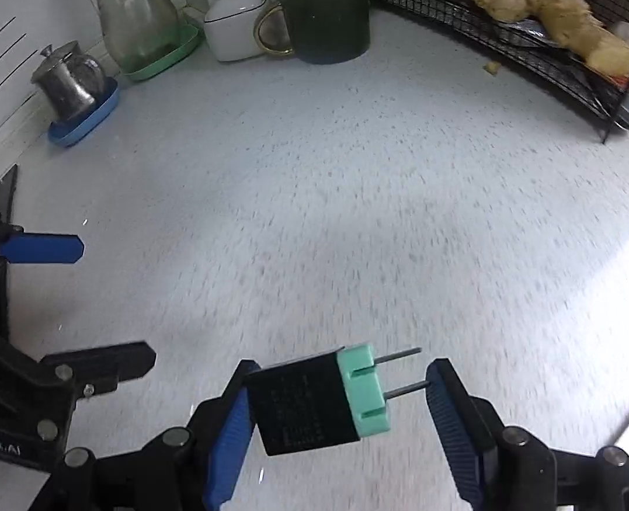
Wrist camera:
- Tell me the distance from the viewpoint to the black plug adapter at (x=308, y=412). I need it in mm. Number only.
= 92
- which one is more distant the blue tray at (x=84, y=127) or the white speckled counter at (x=372, y=228)
= blue tray
- From this vantage point, how far off is the point at (x=110, y=261), in mm? Number only.
= 271
- How far is the white lidded pot at (x=232, y=23) to the blue tray at (x=84, y=127), in mm? Number only.
= 233
- Which one's further back, the white lidded pot at (x=232, y=23) or the point at (x=580, y=432)?
= white lidded pot at (x=232, y=23)
- Tell me the distance between the black plug adapter at (x=308, y=412) and the white speckled counter at (x=372, y=228). I need it in mm. Number only.
= 158
- Quick one: depth of the green tray at (x=164, y=60), in mm? Number only.
= 403
